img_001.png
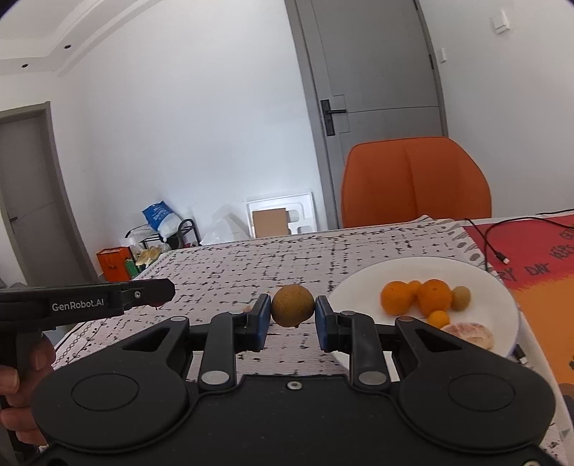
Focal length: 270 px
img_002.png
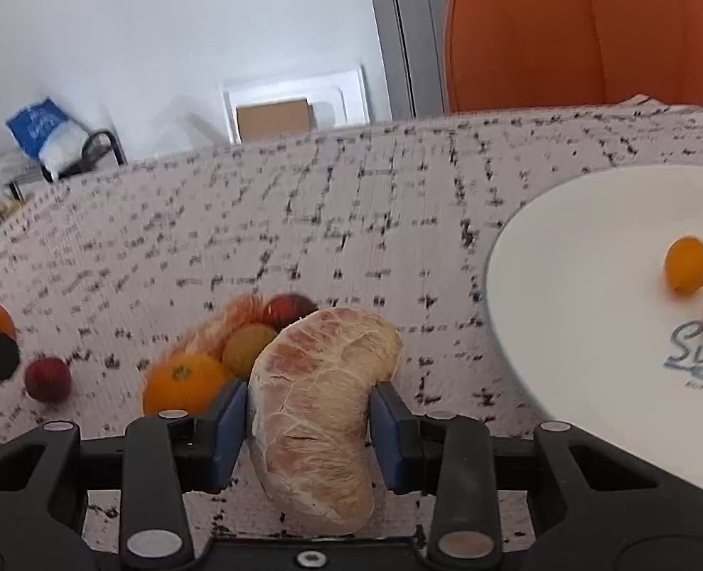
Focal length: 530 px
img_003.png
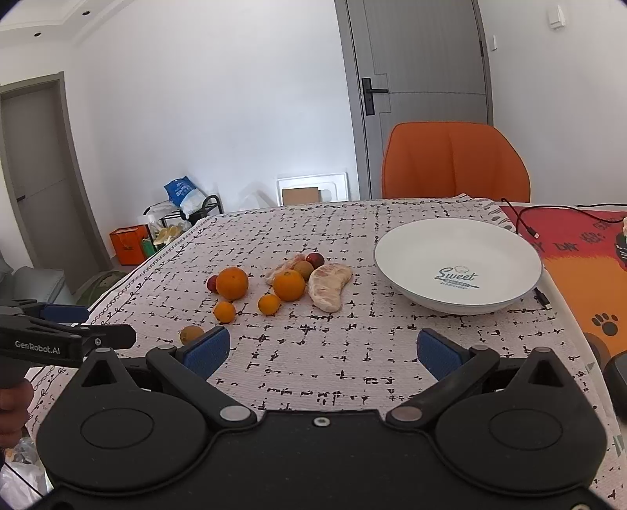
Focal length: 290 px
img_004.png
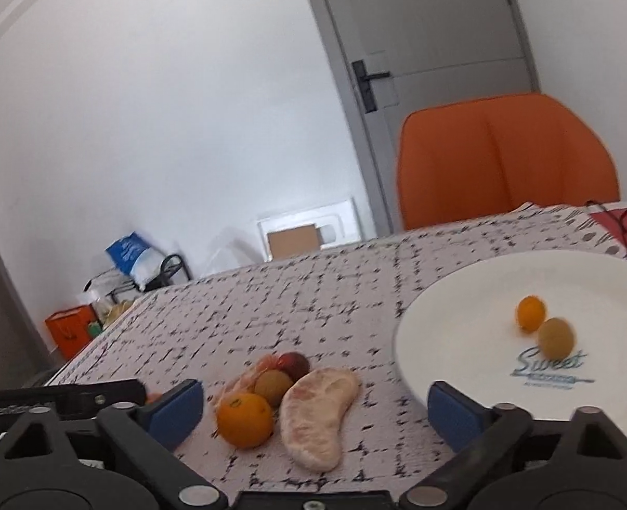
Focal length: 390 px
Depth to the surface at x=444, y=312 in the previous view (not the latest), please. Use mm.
285 mm
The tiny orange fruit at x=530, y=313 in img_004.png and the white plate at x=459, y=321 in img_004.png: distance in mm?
54 mm
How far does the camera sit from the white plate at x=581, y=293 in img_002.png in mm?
210 mm
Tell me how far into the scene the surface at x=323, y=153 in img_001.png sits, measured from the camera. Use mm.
1645 mm
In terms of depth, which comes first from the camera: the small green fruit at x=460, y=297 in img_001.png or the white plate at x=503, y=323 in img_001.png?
The white plate
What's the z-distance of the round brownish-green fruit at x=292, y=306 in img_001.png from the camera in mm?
124 mm
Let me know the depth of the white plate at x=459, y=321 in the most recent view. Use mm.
265 mm
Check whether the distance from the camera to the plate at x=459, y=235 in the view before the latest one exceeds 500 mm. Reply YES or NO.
NO
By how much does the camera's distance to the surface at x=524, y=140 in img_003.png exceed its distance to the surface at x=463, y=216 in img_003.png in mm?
609 mm
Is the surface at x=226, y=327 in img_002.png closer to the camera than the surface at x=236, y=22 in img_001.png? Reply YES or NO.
YES
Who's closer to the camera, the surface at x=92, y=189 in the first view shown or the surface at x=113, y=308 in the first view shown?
The surface at x=113, y=308 in the first view shown
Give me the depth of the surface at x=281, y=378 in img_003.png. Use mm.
240 mm
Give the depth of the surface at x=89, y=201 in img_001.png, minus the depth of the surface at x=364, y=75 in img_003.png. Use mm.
618 mm
